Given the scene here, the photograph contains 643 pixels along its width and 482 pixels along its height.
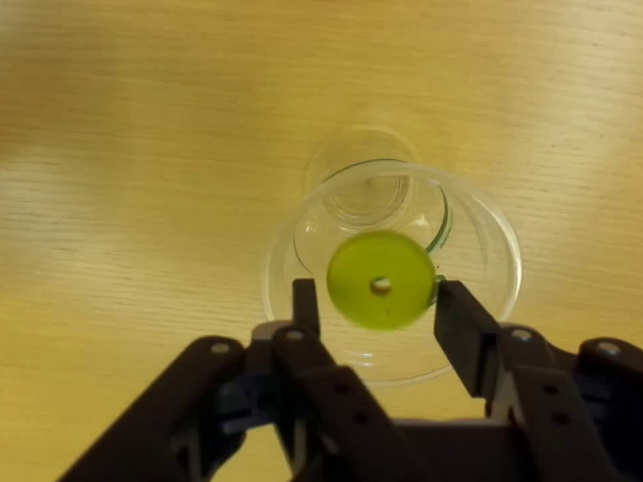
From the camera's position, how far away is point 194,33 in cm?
24.3

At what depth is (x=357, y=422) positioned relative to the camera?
0.287 feet

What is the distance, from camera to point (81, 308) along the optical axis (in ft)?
1.051

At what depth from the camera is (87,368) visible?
346 millimetres

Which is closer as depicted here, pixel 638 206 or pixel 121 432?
pixel 121 432

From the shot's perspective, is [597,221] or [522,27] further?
[597,221]

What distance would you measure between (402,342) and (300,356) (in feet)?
0.756

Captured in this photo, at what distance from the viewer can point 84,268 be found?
0.306 m

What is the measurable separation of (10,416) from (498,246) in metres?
0.379

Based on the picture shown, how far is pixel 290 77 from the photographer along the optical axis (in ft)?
0.833

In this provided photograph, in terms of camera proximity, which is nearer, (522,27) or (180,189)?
(522,27)

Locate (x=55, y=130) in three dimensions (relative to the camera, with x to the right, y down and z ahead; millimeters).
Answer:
(-147, -62, 264)

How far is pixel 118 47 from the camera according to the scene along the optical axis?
0.805ft

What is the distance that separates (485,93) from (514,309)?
0.141 meters

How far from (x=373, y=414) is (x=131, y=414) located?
0.046 meters

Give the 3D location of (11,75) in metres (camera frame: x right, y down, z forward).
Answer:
(-0.164, -0.088, 0.251)

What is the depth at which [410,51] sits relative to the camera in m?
0.249
